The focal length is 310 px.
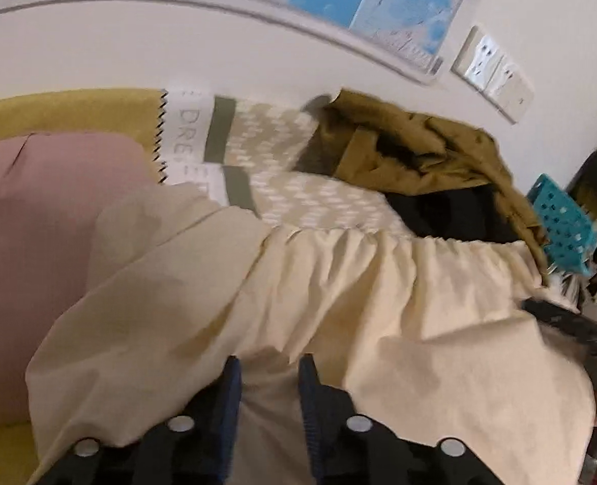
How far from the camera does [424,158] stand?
0.32 m

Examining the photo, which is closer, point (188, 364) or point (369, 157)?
point (188, 364)

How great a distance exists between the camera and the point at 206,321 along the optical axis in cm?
9.8

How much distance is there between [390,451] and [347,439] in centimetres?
1.2

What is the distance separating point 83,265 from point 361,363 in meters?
0.13

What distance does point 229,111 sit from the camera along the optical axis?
0.28m

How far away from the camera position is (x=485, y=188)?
1.020 ft

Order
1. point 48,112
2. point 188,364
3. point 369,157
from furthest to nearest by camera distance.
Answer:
point 369,157 > point 48,112 > point 188,364

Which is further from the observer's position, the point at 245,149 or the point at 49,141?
the point at 245,149

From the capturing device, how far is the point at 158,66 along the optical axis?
23.2 cm

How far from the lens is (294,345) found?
12.0 cm

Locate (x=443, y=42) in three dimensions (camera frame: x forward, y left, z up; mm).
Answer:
(319, -197, 271)

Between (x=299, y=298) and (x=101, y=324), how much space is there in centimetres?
8.3

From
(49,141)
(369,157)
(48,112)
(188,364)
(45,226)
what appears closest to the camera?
(188,364)

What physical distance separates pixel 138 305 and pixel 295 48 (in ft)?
0.95

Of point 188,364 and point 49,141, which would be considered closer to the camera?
point 188,364

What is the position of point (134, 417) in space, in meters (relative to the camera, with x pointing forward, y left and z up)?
(0.064, 0.043, -0.045)

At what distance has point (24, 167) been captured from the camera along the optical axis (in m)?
0.13

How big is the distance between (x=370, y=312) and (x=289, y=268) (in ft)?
0.14

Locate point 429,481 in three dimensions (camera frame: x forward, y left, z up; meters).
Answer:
(0.055, -0.034, -0.056)

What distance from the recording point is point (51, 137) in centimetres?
16.6

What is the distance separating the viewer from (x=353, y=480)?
0.06 m

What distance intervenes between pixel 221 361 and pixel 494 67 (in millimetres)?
548
